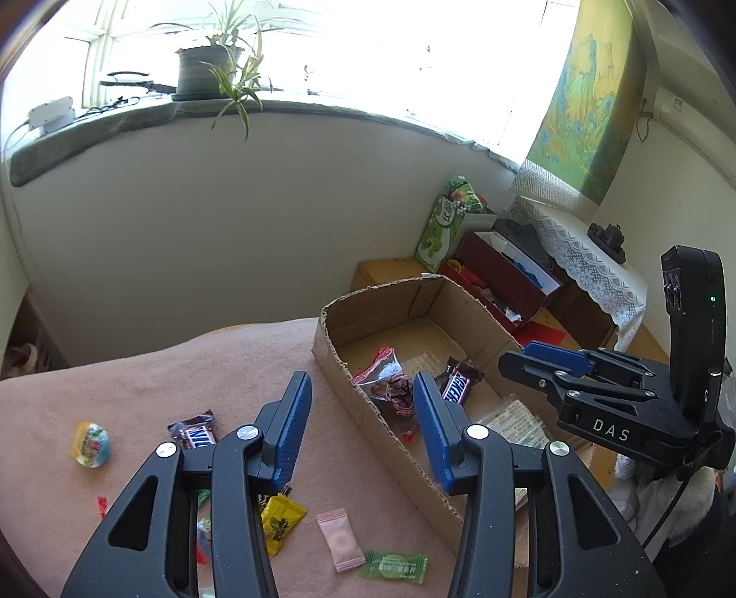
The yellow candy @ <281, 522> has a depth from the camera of 0.15m.
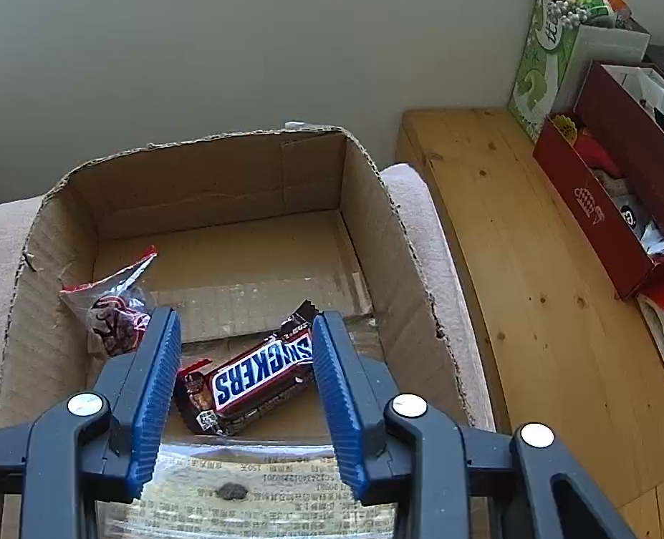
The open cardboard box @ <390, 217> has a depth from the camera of 0.20m.
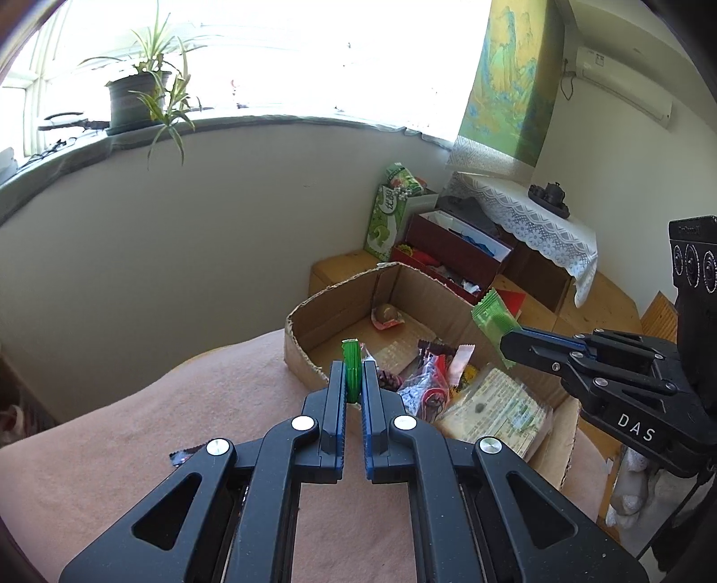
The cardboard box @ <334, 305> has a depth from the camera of 0.26m.
